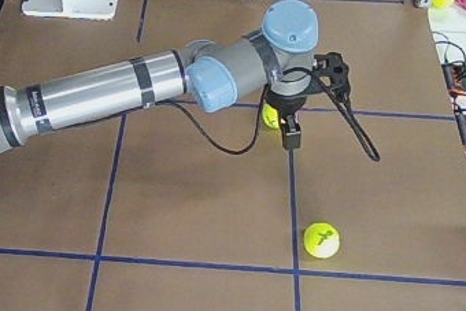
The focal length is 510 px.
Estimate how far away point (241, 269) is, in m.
1.011
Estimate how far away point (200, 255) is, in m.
1.023
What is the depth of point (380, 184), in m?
1.118
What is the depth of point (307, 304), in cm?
96.9
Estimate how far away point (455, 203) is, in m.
1.089
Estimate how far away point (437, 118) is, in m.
1.218
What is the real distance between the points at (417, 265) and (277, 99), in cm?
48.9
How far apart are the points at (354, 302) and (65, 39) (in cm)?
95.1
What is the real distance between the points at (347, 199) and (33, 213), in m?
0.675
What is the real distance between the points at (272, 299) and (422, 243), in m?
0.339
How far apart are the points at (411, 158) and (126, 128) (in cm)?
66.1
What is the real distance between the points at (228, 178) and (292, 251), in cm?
20.7
